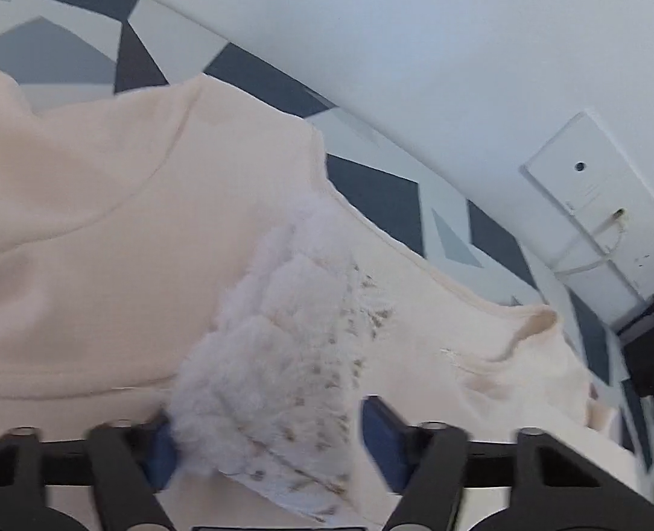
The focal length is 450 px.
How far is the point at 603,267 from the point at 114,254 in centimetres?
52.7

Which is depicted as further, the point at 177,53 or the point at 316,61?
the point at 316,61

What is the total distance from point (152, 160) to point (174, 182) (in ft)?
0.052

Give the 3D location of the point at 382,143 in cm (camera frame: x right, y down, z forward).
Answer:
(5.1, -11.0, 39.1)

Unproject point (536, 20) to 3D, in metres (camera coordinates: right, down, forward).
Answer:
(0.184, -0.211, 0.312)

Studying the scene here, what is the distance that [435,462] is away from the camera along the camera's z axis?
0.083m

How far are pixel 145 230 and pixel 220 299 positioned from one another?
1.70 inches

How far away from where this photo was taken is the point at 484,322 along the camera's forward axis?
309mm

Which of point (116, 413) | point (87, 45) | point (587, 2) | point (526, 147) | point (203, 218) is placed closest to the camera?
point (116, 413)

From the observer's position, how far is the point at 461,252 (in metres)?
0.362

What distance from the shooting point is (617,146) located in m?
0.375

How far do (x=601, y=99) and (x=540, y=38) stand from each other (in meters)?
0.088

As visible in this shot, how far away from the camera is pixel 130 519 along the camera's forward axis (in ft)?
0.191

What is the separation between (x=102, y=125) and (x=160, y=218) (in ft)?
0.200

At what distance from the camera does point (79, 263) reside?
14.8 cm

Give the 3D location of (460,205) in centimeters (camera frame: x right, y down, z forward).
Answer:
(12.9, -5.9, 41.5)

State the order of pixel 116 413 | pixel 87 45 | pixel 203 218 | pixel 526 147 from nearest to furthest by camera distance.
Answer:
1. pixel 116 413
2. pixel 203 218
3. pixel 87 45
4. pixel 526 147

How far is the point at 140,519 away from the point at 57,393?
88mm

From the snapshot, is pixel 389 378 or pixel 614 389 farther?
pixel 614 389

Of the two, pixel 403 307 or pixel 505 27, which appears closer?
pixel 403 307

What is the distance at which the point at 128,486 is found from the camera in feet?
0.222

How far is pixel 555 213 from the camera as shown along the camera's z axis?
17.34 inches

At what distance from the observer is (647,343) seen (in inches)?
19.04
